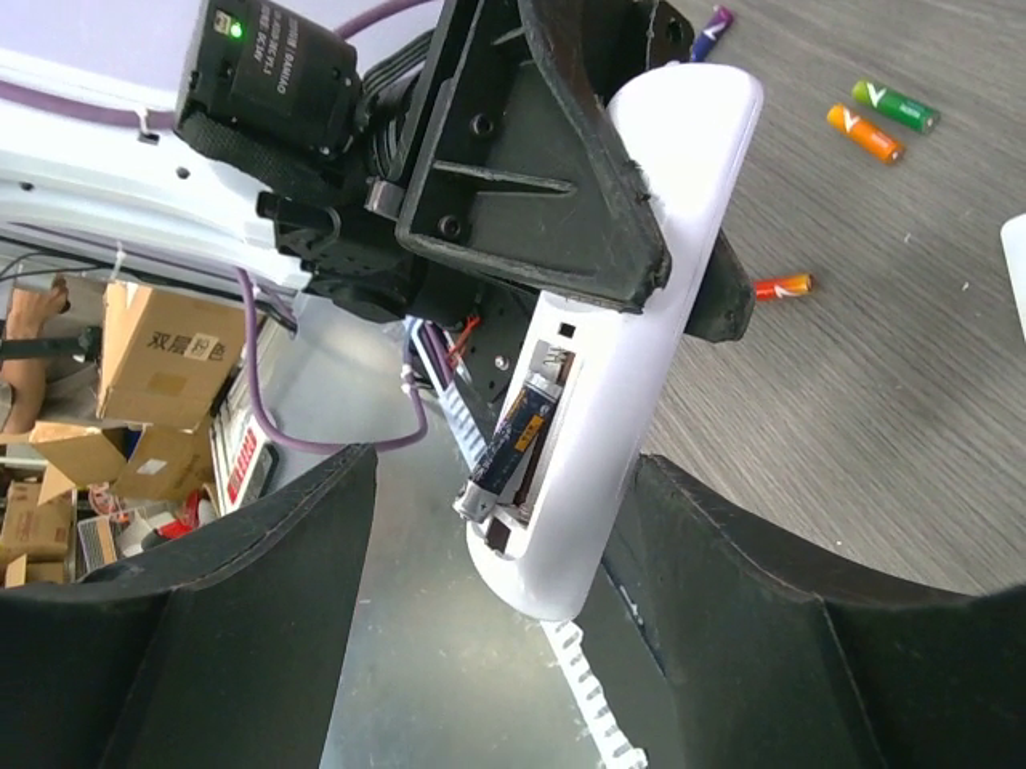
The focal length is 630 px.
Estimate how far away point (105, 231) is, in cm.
36.2
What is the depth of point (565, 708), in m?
0.381
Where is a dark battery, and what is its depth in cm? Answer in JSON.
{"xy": [529, 415], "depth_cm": 16.1}
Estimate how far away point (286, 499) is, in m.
0.105
